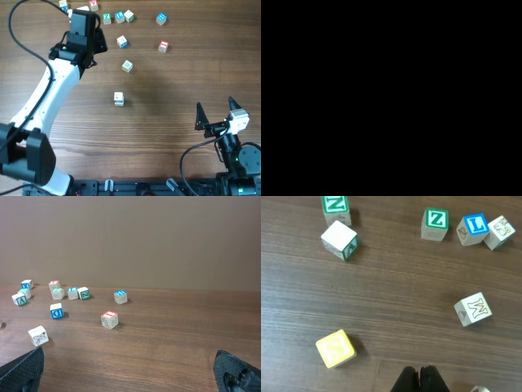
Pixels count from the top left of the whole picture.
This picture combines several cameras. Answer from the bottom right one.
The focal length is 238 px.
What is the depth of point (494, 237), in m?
0.319
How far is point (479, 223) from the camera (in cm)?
31.4
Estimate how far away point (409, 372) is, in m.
0.085
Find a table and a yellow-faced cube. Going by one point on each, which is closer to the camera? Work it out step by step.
Table: at (261, 309), depth ≈ 26.6 cm
Yellow-faced cube: at (335, 348), depth ≈ 23.9 cm
Depths: 23.9 < 26.6
Answer: yellow-faced cube
